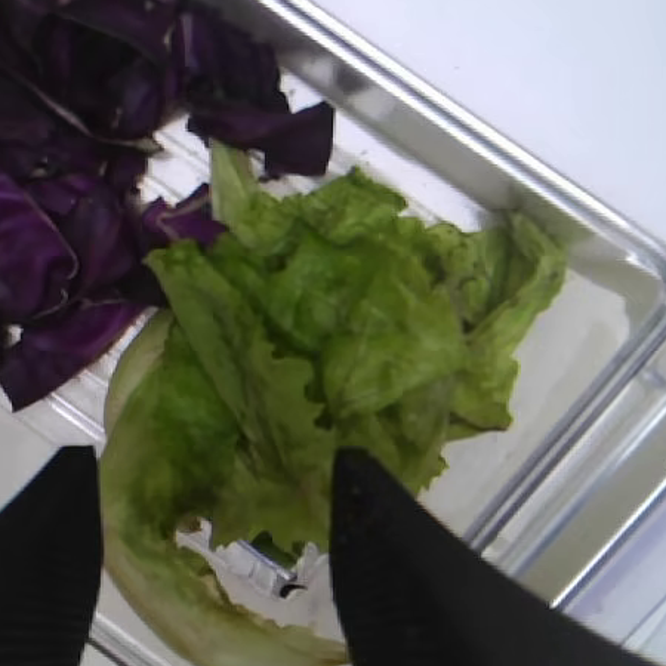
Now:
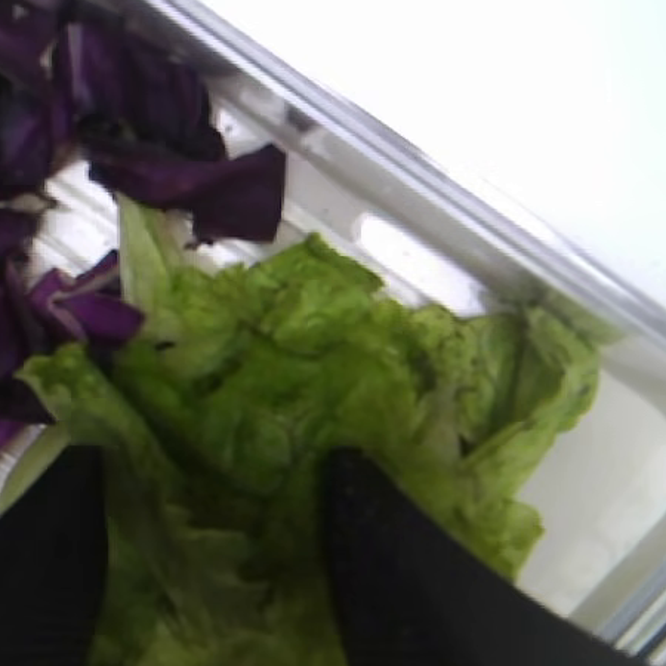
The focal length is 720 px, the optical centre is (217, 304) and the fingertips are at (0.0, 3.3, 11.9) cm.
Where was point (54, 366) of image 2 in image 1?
[173, 252]
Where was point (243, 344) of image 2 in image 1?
[303, 245]
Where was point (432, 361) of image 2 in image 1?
[443, 264]
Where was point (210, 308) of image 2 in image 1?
[278, 222]
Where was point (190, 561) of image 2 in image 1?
[269, 384]
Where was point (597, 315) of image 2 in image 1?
[563, 218]
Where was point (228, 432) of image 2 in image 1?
[290, 306]
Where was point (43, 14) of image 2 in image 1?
[165, 6]
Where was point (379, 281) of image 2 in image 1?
[404, 202]
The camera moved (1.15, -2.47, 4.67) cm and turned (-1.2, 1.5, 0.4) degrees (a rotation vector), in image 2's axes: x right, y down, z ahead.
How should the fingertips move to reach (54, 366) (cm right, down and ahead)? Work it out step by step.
Match in image 1: (173, 252)
Lens distortion: small
With the camera's turn undone = (173, 252) rotated by (1.2, -1.5, -0.4) degrees = (154, 237)
Shift in y = 237 - 366 = -129 px
Pixels from centre = 237 - 304 = -67 px
Depth = (focal length × move down - pixels from centre × move ahead) / shift = (720 × (-2.47) - (-67) × 4.67) / (-129) = (-1778.4 - (-312.89)) / (-129) = -1465.51 / (-129) = 11.4 cm
Right of the camera = (x - centre x) × depth / focal length = (54 - 217) × 11.4 / 720 = -2.6 cm
Down from the camera = (y - centre y) × depth / focal length = (366 - 304) × 11.4 / 720 = 1.0 cm
Offset = (right, down, depth) - fingertips = (-2.6, 1.0, 11.4) - (0.0, 3.3, 11.9) = (-2.6, -2.3, -0.5) cm
Is that point where the fingertips would close? no
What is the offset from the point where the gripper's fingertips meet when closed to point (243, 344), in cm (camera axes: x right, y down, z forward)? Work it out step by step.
Match in image 1: (303, 245)
Lens distortion: small
With the camera's turn undone = (303, 245) rotated by (1.2, -1.5, -0.4) degrees = (284, 229)
Shift in y = 229 - 344 = -115 px
Pixels from centre = 229 - 304 = -75 px
Depth = (focal length × move down - pixels from centre × move ahead) / shift = (720 × (-2.47) - (-75) × 4.67) / (-115) = (-1778.4 - (-350.25)) / (-115) = -1428.15 / (-115) = 12.4 cm
Right of the camera = (x - centre x) × depth / focal length = (243 - 217) × 12.4 / 720 = 0.4 cm
Down from the camera = (y - centre y) × depth / focal length = (344 - 304) × 12.4 / 720 = 0.7 cm
Offset = (right, down, depth) - fingertips = (0.4, 0.7, 12.4) - (0.0, 3.3, 11.9) = (0.4, -2.6, 0.5) cm
Is that point where the fingertips would close? no
